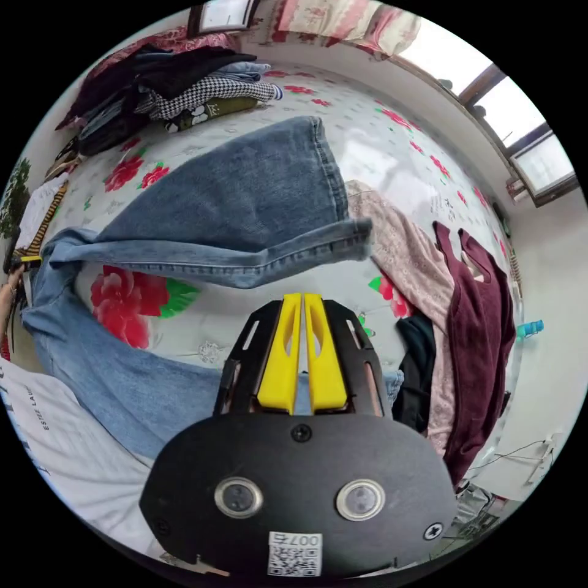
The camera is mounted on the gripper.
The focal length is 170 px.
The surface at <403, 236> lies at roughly 279 millimetres from the camera.
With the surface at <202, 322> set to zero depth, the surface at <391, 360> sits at 48 millimetres.
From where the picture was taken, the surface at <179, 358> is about 197 millimetres away.
